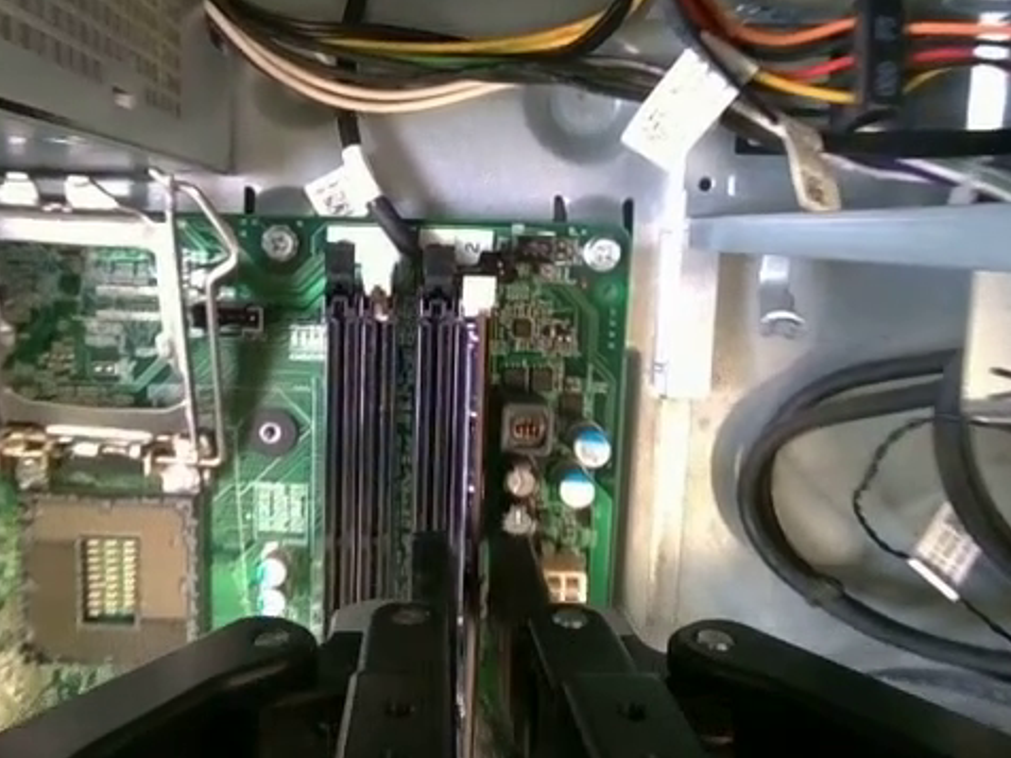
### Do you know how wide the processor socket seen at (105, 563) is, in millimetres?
roughly 40 millimetres

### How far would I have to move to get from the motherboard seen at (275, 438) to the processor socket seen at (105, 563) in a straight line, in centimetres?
roughly 5.1 centimetres

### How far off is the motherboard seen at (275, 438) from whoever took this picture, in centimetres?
roughly 19.3 centimetres

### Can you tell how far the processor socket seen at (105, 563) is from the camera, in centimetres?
roughly 19.7 centimetres

